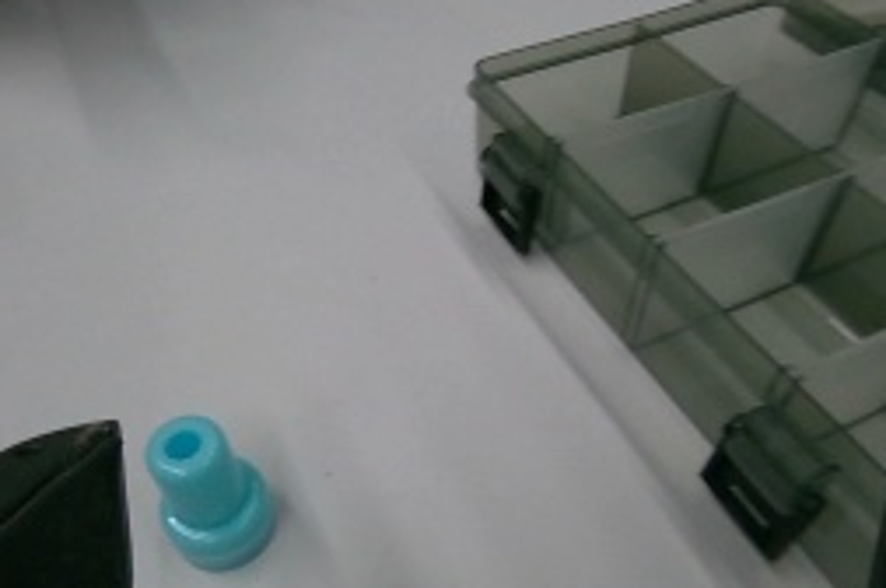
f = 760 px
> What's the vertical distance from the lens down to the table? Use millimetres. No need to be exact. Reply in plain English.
The camera is 174 millimeters above the table.
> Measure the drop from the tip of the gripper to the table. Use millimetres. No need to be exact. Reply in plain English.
To bring its tips level with the table, the hand must descend 79 millimeters.
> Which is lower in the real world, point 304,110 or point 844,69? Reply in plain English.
Of point 304,110 and point 844,69, point 304,110 is lower.
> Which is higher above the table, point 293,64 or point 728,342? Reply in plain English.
The one that's higher is point 728,342.
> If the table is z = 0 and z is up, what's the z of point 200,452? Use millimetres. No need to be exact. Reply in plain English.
Point 200,452 is 38 millimeters above the table.
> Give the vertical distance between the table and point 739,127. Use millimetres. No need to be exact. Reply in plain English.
Relative to the table, the height of point 739,127 is 32 millimeters.
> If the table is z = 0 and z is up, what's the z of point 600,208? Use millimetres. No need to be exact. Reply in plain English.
Relative to the table, the height of point 600,208 is 39 millimeters.
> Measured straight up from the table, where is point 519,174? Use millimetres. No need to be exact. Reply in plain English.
Measured up from the table, point 519,174 is at 31 millimeters.
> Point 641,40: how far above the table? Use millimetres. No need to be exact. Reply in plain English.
Relative to the table, the height of point 641,40 is 35 millimeters.
